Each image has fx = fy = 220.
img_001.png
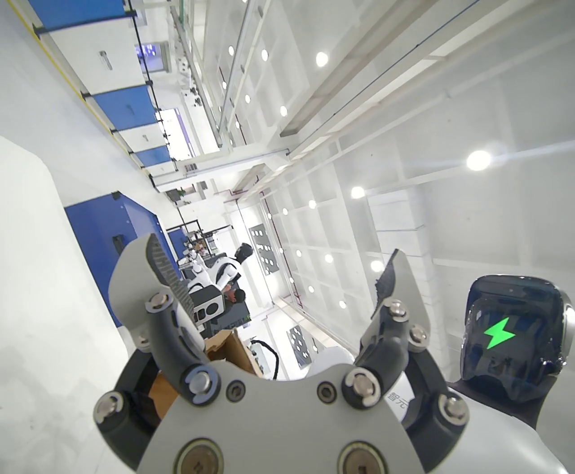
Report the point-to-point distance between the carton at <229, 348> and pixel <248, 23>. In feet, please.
about 18.5 ft

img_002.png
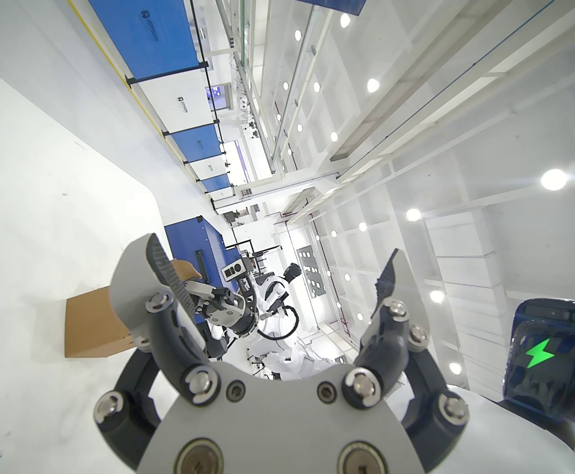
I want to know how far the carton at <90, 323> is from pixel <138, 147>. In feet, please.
about 9.8 ft

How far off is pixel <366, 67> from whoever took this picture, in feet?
about 11.3 ft

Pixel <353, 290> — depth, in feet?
about 22.0 ft

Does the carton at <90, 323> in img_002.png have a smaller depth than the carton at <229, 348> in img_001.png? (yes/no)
no

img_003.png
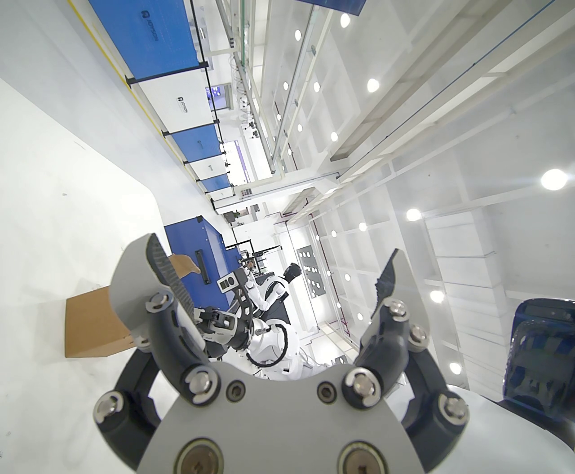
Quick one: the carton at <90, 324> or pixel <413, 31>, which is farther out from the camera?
pixel <413, 31>

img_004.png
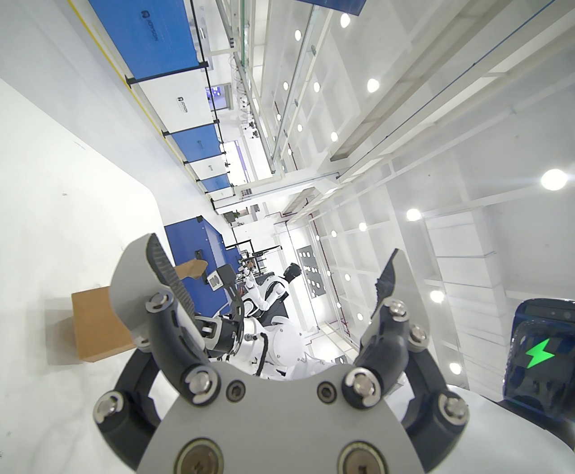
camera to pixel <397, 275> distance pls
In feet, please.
about 0.3 ft

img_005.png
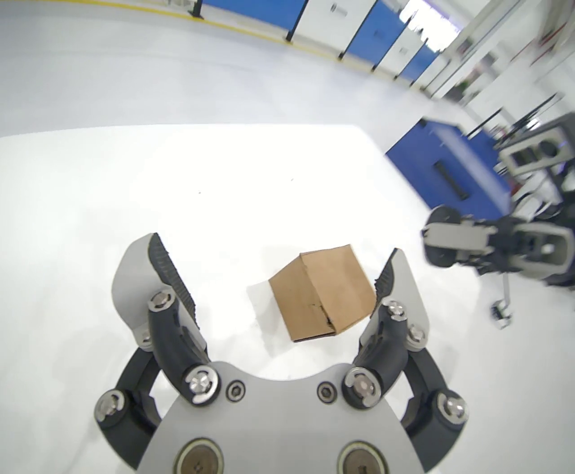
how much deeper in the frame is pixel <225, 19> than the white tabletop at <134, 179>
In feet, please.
about 6.3 ft

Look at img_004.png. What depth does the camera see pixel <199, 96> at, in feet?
about 11.3 ft

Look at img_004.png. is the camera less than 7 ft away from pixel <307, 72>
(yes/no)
no

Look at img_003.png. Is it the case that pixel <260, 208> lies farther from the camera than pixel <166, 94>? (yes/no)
yes

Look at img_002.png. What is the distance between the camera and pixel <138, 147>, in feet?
about 8.3 ft

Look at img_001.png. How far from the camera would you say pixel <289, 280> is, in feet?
about 24.7 ft

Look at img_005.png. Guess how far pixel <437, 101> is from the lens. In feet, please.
about 17.2 ft

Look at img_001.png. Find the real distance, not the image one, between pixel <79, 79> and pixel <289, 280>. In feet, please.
about 22.3 ft

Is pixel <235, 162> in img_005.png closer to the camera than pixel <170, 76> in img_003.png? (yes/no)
yes

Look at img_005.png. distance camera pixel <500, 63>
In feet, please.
about 14.4 ft

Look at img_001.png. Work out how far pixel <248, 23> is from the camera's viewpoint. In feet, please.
about 12.6 ft

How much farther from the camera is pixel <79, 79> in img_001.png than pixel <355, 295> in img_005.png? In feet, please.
8.3 ft

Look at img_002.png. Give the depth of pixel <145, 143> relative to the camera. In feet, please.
about 9.3 ft

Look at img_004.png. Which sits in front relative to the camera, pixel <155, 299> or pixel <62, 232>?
pixel <155, 299>

